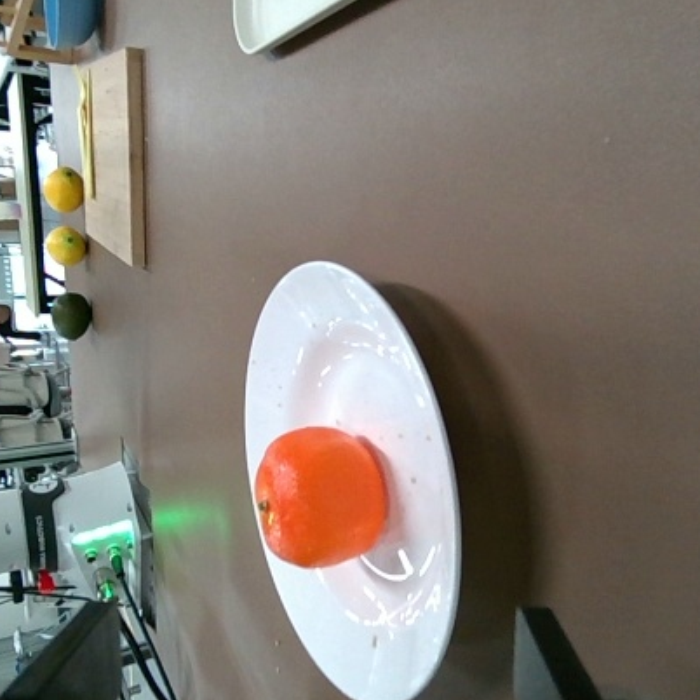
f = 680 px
**Question:** Determine the physical width of the orange at [319, 476]. Give it in cm. Answer in JSON.
**Answer:** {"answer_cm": 6.5}

**Question:** What is the distance between the camera and the cutting board? Give it in cm. Answer in JSON.
**Answer:** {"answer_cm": 85.9}

